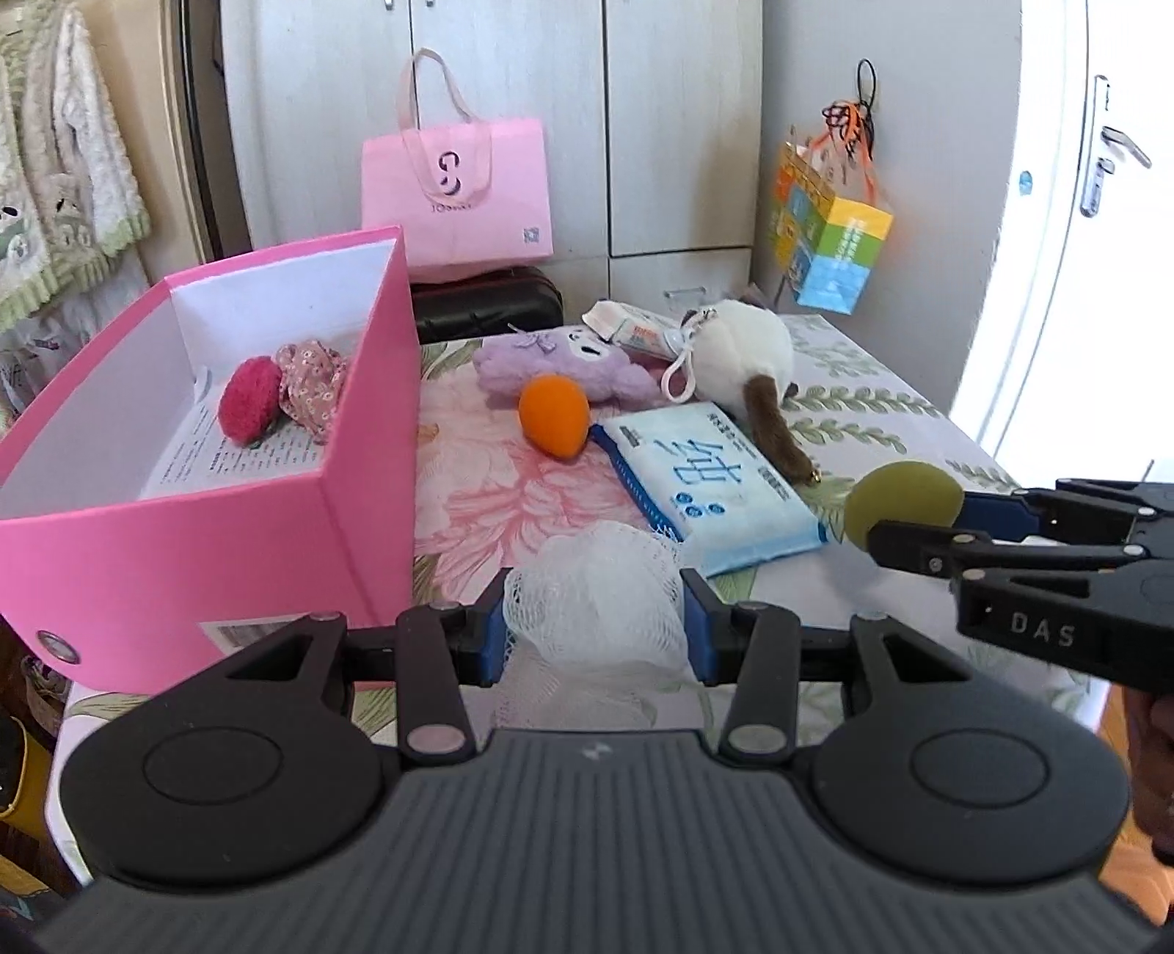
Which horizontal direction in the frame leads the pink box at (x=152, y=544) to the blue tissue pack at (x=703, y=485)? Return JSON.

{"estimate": "right"}

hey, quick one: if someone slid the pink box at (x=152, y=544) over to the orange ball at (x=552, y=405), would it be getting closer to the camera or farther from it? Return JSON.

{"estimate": "farther"}

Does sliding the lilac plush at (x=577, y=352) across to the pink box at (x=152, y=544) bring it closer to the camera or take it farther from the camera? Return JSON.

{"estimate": "closer"}

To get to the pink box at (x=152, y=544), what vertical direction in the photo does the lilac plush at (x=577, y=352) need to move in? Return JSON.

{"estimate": "down"}

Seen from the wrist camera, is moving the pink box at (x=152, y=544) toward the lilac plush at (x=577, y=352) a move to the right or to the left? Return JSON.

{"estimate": "right"}

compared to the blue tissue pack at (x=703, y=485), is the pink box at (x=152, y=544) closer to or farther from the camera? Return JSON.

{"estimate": "closer"}

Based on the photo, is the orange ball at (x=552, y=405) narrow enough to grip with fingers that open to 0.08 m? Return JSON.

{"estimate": true}

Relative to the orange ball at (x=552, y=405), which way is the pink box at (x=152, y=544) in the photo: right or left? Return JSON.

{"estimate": "left"}

